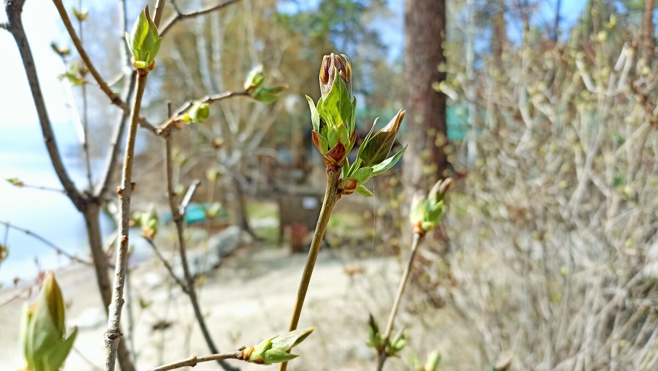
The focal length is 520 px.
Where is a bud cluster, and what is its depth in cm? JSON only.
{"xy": [344, 130], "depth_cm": 14.0}
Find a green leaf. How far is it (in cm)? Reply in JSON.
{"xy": [338, 102], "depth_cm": 14.1}
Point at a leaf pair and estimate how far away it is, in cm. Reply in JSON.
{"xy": [144, 41], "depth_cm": 16.8}
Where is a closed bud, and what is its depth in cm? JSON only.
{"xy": [276, 348], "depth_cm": 15.2}
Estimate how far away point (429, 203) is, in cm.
23.9
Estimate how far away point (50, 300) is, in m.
0.135
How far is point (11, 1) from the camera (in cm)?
23.8
